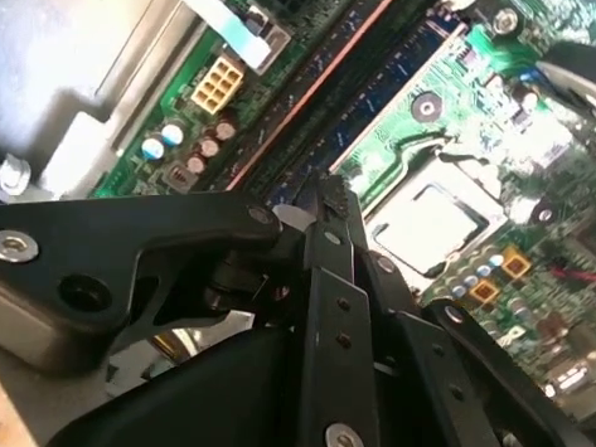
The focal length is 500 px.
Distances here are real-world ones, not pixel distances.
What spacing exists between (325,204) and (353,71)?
0.063m

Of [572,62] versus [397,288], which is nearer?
[397,288]

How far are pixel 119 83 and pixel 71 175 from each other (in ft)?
0.143

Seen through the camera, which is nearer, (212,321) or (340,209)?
(212,321)

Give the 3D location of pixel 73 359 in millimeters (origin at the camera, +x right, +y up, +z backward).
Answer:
(-30, -18, -67)

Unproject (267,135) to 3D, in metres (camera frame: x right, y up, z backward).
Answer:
(-0.010, 0.029, -0.162)

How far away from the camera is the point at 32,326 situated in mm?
64

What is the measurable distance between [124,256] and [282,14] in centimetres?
11.9

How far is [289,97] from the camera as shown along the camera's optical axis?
16.7 centimetres

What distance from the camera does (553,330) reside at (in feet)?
0.819

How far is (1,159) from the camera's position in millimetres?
215

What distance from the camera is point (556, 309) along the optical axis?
24.2 cm

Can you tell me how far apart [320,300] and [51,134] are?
170 mm

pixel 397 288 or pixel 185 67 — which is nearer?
pixel 397 288

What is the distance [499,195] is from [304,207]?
107mm

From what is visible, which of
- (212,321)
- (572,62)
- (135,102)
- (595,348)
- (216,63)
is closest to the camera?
(212,321)

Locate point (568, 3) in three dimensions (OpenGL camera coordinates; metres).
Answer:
(0.094, 0.077, -0.169)

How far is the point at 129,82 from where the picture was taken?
7.77 inches

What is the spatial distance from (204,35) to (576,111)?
0.124 m

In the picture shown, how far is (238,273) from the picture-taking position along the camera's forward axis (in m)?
0.108

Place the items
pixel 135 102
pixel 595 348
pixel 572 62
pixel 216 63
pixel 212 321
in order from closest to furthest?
pixel 212 321
pixel 572 62
pixel 216 63
pixel 135 102
pixel 595 348

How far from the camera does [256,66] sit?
158 mm

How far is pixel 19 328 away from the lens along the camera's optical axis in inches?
2.54
